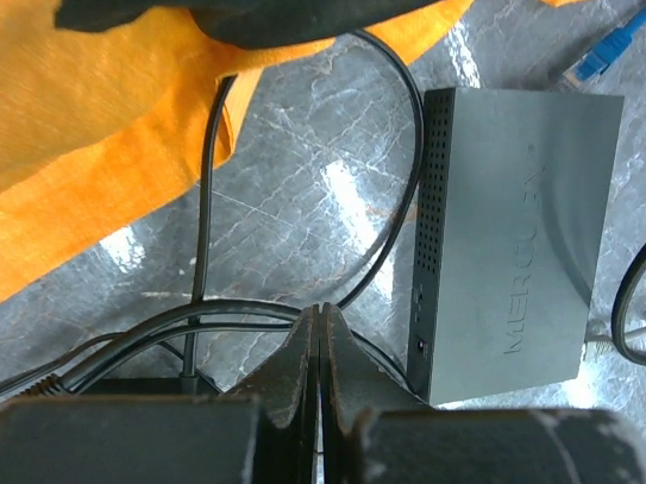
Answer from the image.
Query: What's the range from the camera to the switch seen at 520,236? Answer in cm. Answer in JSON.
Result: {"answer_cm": 23.3}
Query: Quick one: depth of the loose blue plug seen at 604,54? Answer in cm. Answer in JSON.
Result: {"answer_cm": 23.4}
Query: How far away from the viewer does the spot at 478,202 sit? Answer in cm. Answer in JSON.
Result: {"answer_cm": 22.1}
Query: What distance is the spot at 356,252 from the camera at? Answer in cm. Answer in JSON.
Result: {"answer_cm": 23.5}
